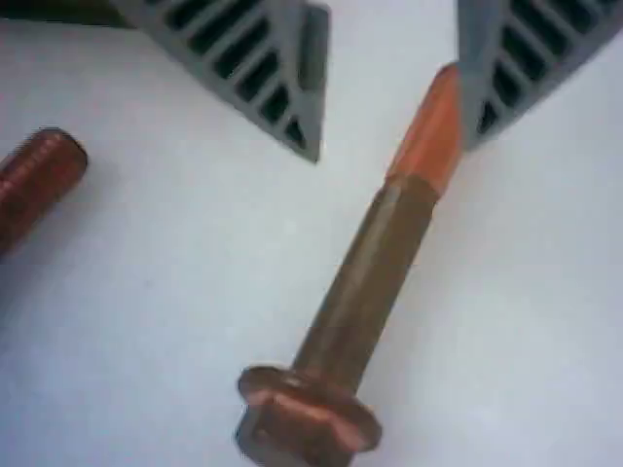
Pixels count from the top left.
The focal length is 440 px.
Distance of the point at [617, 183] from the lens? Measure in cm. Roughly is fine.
about 15 cm
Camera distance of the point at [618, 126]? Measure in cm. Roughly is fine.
about 14 cm
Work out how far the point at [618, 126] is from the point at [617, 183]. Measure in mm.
about 19 mm
